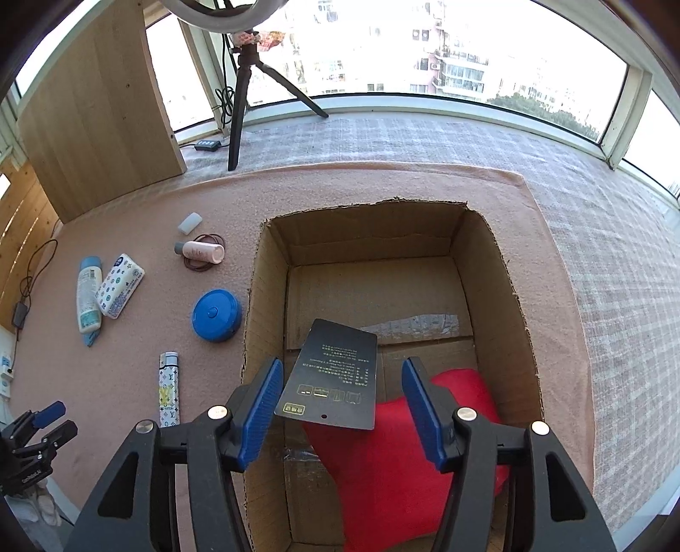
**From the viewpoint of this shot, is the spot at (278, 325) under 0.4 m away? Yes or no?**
yes

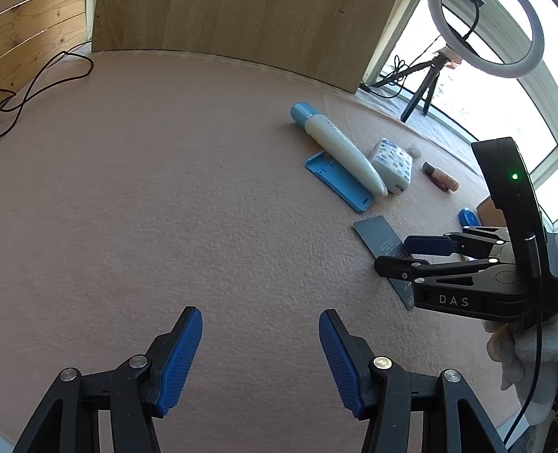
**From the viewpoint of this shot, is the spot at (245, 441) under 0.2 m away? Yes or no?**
yes

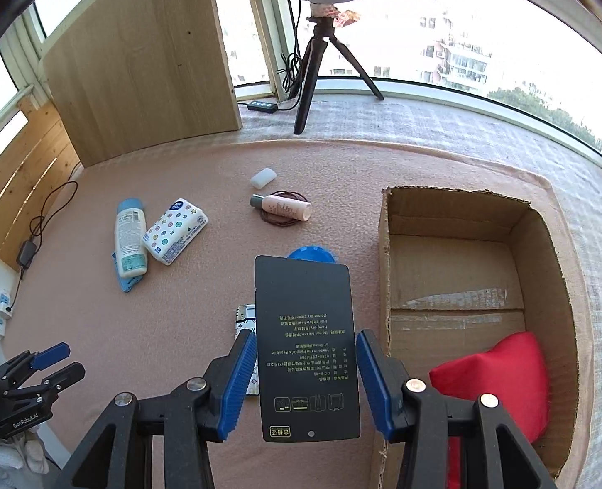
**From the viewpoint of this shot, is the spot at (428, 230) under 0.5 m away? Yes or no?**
yes

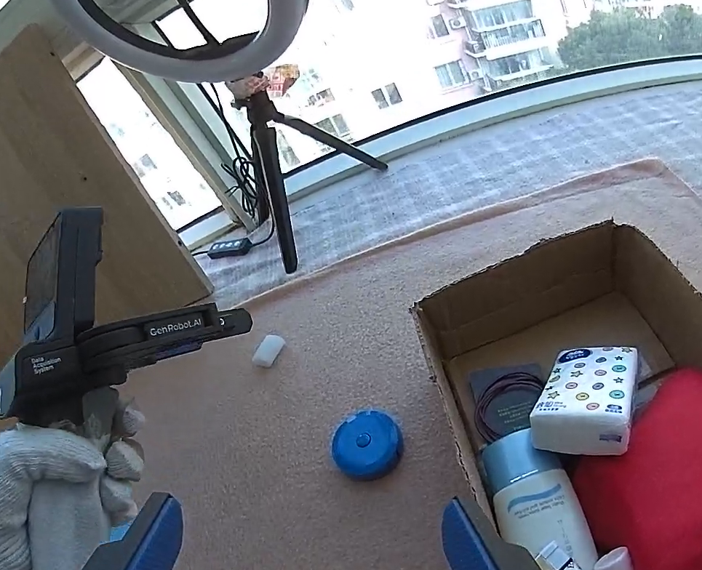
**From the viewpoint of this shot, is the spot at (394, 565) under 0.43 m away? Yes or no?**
yes

